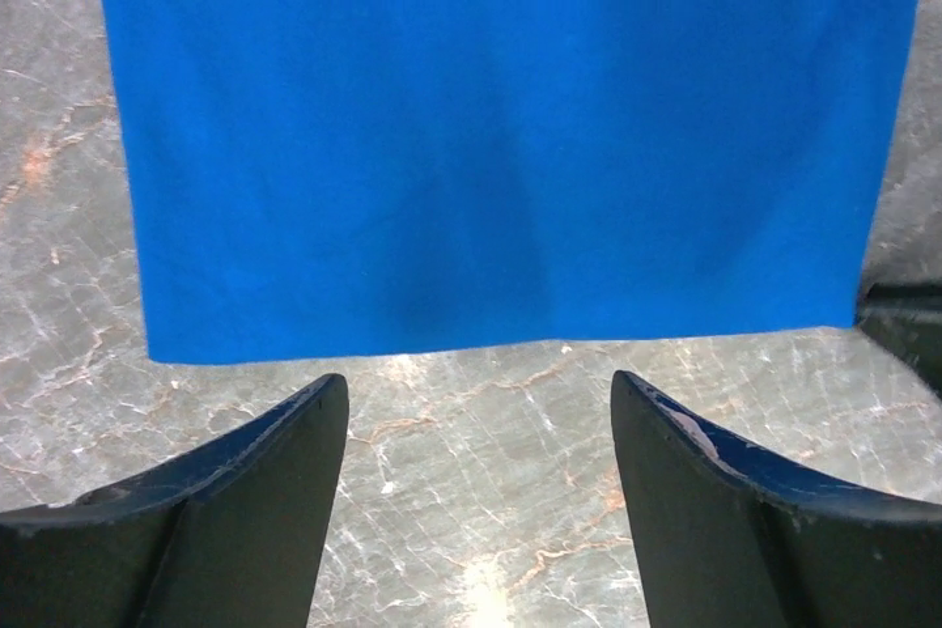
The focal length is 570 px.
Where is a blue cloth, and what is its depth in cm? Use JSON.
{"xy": [438, 173], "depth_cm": 21.4}
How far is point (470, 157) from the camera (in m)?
0.212
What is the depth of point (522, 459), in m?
0.257
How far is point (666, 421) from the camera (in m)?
0.105
